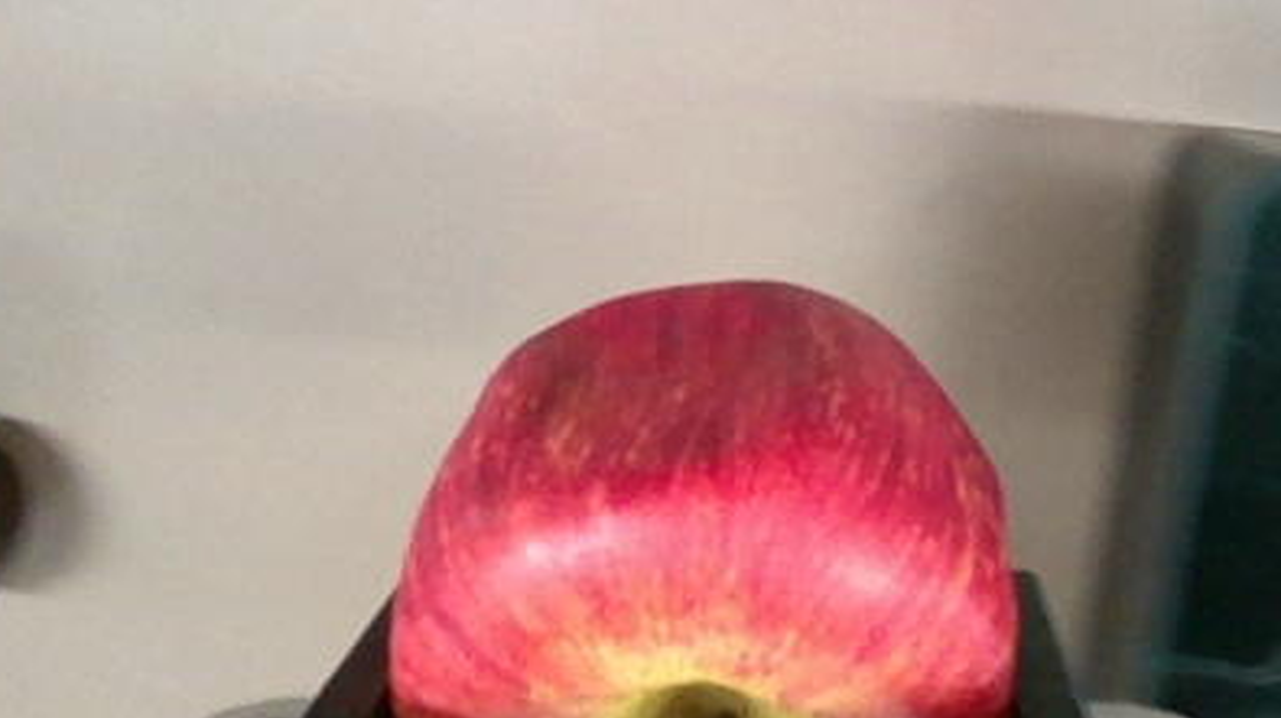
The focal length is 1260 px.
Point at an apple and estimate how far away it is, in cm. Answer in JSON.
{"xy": [703, 635], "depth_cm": 11.2}
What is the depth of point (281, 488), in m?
0.392
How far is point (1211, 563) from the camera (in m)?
0.362
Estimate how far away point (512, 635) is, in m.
0.113
